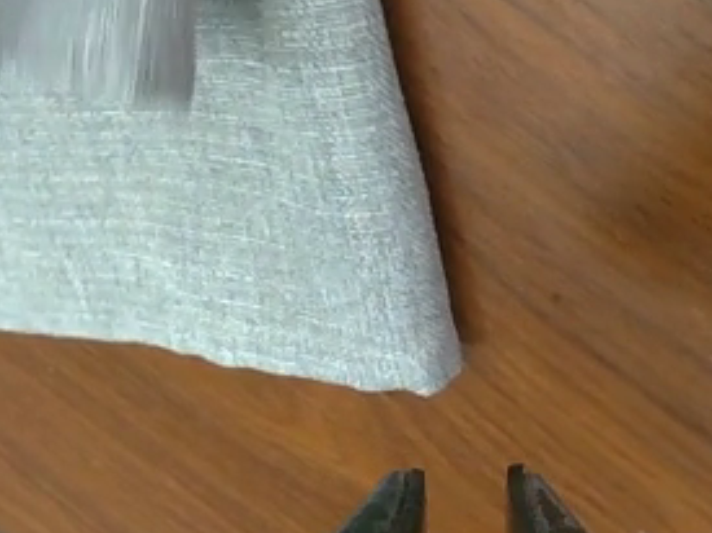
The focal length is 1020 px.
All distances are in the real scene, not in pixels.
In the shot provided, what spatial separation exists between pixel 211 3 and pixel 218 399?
0.343 ft

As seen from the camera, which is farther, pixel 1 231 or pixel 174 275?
pixel 1 231

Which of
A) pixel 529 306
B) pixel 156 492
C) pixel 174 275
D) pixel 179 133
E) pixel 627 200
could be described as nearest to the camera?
pixel 627 200

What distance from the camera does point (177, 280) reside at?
0.238m

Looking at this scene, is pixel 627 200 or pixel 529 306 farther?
pixel 529 306

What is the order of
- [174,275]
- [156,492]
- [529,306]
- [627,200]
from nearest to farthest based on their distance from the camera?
[627,200] < [529,306] < [174,275] < [156,492]

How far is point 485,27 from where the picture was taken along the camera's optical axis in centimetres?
16.8

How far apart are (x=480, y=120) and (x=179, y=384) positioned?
122 mm

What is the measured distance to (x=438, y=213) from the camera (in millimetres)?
192

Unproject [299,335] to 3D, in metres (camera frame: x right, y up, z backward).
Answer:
(-0.012, -0.015, -0.217)

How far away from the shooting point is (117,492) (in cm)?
31.0

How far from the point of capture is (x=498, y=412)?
209mm

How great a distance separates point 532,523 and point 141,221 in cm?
14.6

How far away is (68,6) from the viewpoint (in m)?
0.192

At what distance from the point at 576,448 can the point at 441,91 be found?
3.03 inches

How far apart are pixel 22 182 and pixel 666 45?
160 mm

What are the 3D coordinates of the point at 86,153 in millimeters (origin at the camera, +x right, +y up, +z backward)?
(-59, 24, -235)

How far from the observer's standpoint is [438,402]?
0.711 feet

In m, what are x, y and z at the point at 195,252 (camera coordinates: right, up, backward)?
(-0.034, 0.003, -0.228)

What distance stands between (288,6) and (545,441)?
0.098 meters

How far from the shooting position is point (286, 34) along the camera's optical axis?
0.184 meters

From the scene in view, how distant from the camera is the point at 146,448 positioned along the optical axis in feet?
0.948

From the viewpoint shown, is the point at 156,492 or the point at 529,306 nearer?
the point at 529,306
